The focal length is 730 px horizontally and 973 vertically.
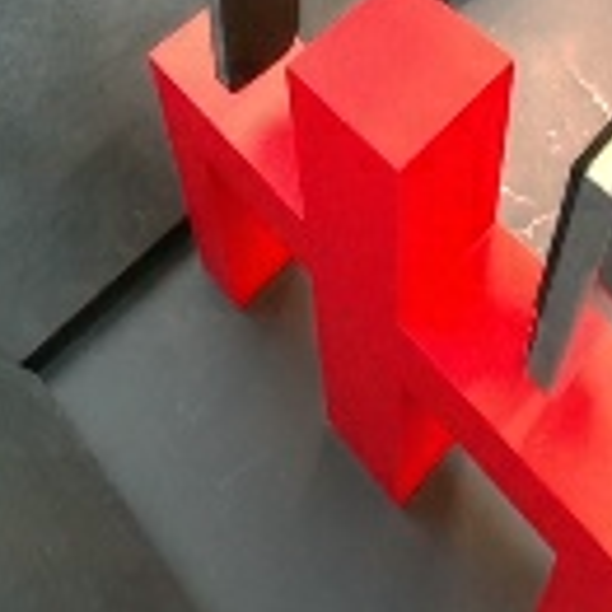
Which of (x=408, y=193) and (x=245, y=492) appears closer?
(x=408, y=193)

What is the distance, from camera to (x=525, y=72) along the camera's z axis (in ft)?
0.907

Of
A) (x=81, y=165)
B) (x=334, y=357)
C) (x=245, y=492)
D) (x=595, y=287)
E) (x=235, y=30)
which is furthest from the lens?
(x=81, y=165)

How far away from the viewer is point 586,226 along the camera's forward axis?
11.2cm

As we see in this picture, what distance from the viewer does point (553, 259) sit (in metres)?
0.124

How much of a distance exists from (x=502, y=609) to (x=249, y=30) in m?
0.125

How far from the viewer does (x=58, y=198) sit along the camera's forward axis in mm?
232

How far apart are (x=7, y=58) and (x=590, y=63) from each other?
0.206 m

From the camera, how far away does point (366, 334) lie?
16.4 centimetres

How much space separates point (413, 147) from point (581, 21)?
19.8 cm

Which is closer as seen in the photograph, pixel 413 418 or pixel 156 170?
pixel 413 418

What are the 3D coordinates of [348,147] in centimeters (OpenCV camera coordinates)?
(0.8, -2.1, 13.1)

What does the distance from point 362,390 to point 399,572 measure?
0.135 feet

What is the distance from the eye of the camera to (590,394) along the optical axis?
137mm

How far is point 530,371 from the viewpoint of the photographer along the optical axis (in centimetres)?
13.3

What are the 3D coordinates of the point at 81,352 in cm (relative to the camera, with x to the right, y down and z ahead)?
(-7.1, 1.1, 23.8)

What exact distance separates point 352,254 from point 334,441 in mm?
74

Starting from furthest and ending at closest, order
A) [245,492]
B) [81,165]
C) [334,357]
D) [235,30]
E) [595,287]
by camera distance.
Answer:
[81,165], [245,492], [334,357], [235,30], [595,287]

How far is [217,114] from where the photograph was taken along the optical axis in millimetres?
181

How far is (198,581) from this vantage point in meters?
0.199

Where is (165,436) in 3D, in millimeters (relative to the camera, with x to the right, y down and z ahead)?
(-42, 29, 221)

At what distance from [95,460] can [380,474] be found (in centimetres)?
8.5
